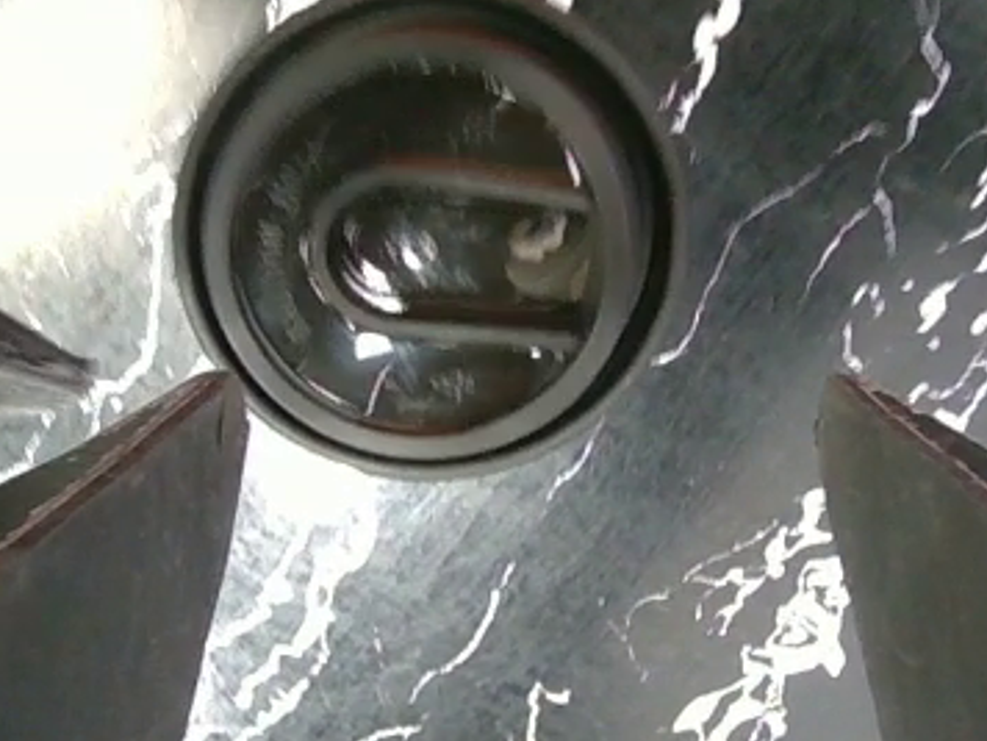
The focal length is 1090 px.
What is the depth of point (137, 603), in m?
0.11
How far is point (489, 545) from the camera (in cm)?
30.5
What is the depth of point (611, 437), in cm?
29.6
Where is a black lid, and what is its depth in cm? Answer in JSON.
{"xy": [428, 192], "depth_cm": 17.5}
